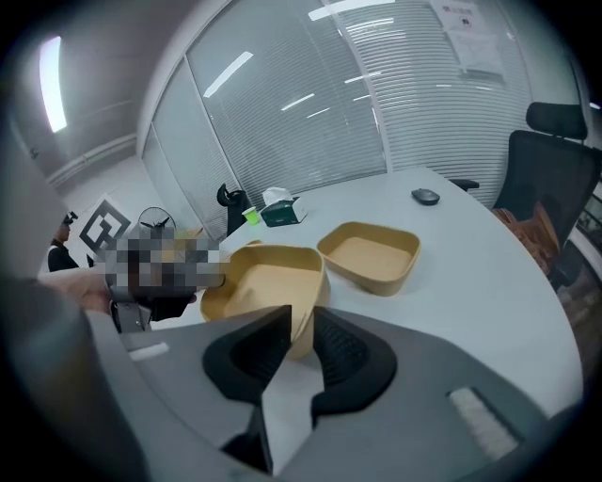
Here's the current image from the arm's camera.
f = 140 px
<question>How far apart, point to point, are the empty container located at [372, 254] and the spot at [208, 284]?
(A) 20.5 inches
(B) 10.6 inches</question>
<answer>B</answer>
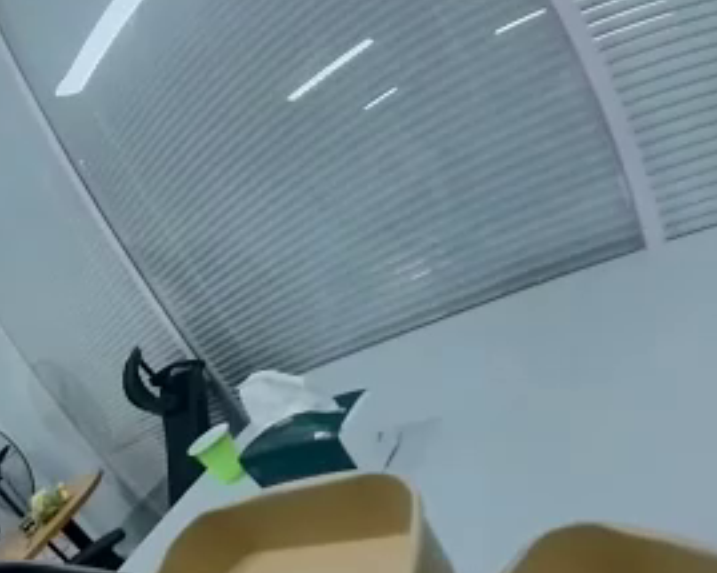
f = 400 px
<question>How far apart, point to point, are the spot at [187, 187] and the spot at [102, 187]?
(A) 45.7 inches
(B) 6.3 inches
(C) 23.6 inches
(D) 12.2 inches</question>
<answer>D</answer>
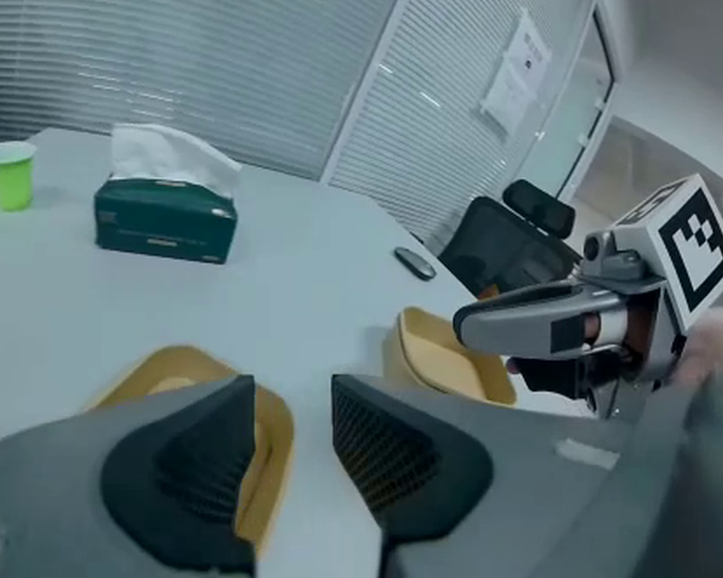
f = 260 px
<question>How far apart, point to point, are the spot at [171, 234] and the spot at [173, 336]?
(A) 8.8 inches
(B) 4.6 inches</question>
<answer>B</answer>
